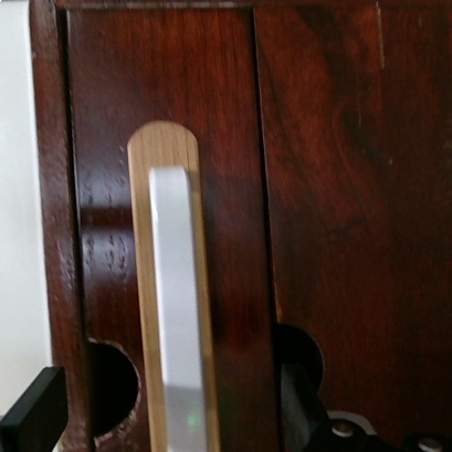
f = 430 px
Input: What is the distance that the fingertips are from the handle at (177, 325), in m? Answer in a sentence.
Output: The handle at (177, 325) is located 0.019 meters from the end effector's fingertips.
